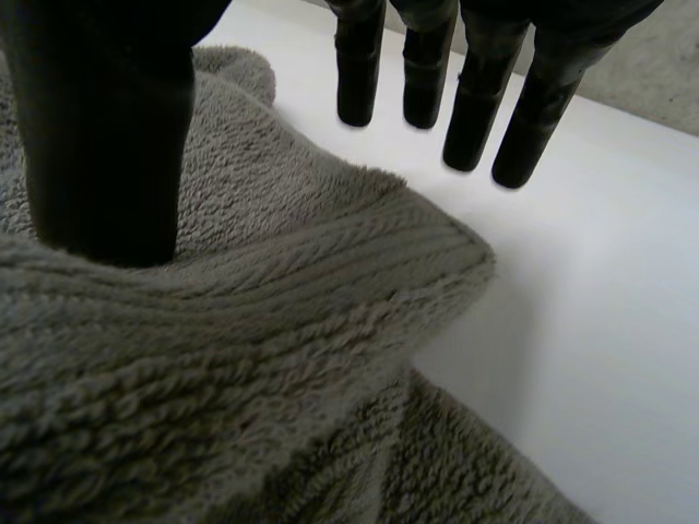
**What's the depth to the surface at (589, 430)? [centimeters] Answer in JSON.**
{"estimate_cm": 20}

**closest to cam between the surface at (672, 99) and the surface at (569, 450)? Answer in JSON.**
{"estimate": "surface at (569, 450)"}

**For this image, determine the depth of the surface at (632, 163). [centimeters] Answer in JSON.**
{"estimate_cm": 35}

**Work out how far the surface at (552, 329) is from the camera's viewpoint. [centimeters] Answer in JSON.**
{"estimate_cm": 24}

